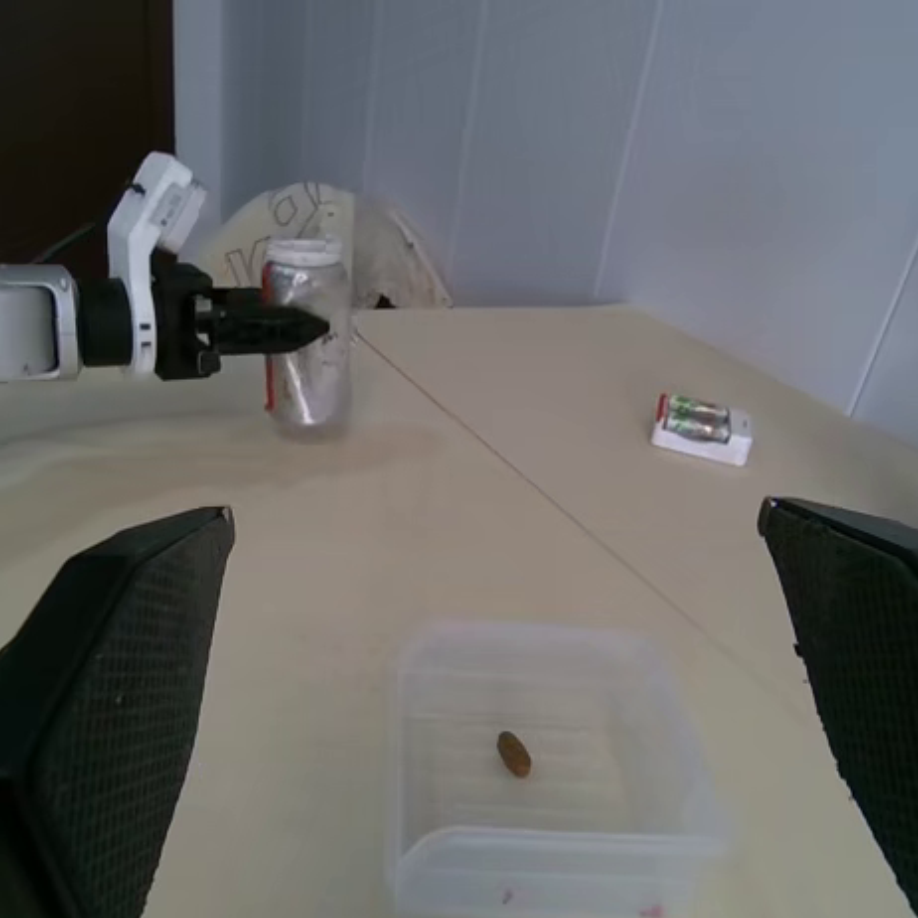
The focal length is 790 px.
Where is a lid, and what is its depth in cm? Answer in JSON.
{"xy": [305, 253], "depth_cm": 46.3}
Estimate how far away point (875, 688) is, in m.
0.077
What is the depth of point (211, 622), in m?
0.093
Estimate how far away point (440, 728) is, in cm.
31.4
